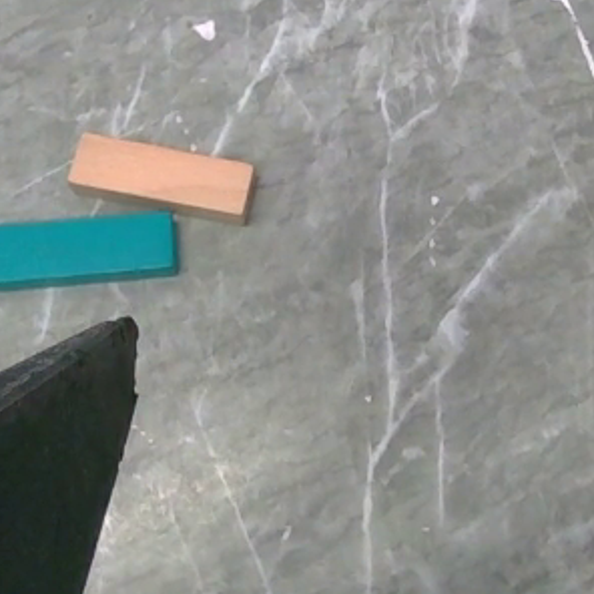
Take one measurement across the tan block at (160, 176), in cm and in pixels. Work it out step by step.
Actual size ≈ 7.8 cm
Edge pixels: (73, 160), (254, 195)
Size in the image = sqrt((254 - 73)^2 + (195 - 160)^2) = 184 px
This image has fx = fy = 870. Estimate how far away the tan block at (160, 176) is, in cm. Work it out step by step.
Distance = focal length * actual size / size in the image = 870 * 7.8 / 184 = 36.9 cm
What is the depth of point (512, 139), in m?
0.414
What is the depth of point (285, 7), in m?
0.422
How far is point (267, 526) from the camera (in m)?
0.344
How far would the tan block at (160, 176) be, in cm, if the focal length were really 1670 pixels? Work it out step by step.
Distance = focal length * actual size / size in the image = 1670 * 7.8 / 184 = 70.8 cm
